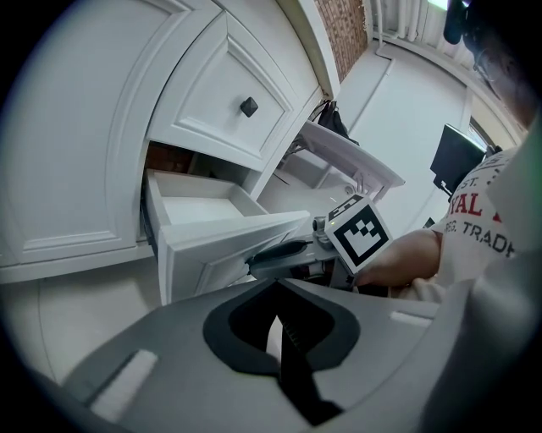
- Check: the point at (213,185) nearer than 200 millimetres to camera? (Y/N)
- N
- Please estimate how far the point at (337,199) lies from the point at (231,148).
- 563 millimetres
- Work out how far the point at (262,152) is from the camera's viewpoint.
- 320 millimetres
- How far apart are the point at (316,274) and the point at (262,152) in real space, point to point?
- 309 millimetres
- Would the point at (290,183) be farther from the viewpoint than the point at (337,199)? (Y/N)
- Y
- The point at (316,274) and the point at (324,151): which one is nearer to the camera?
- the point at (316,274)
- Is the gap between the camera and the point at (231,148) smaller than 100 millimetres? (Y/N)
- N
